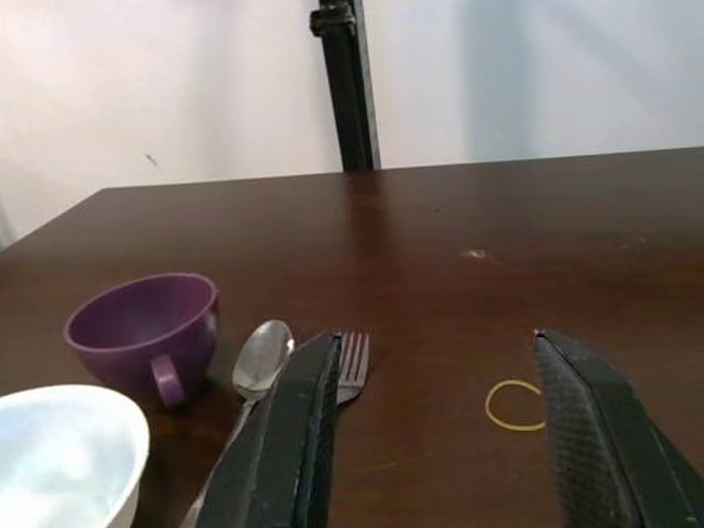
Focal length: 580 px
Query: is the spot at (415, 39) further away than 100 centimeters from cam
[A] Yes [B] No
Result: B
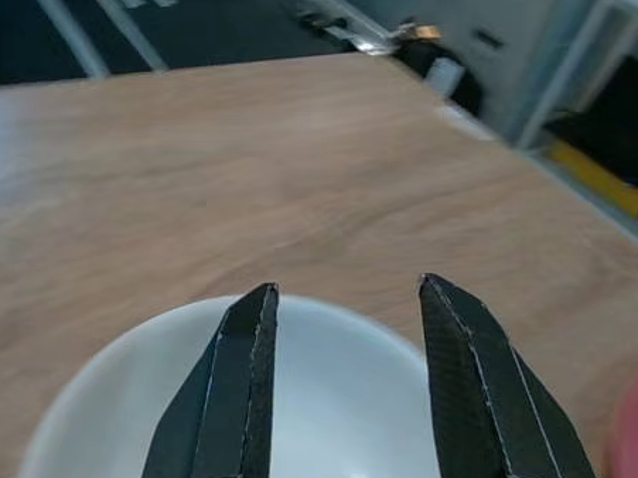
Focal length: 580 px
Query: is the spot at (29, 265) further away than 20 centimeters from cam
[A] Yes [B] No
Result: A
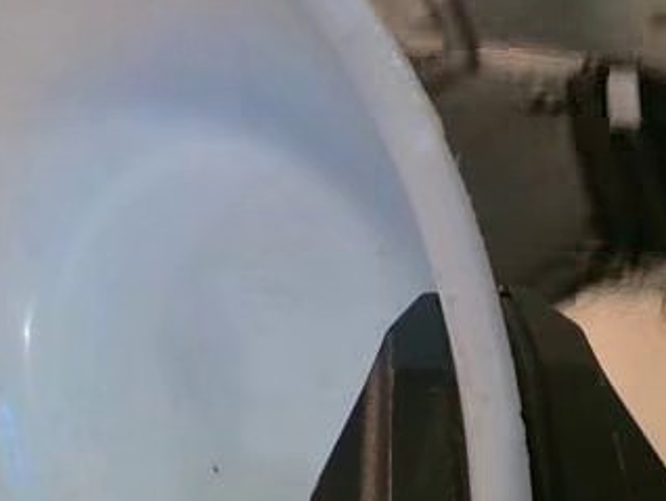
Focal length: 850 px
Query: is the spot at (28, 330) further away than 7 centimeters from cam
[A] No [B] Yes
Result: B
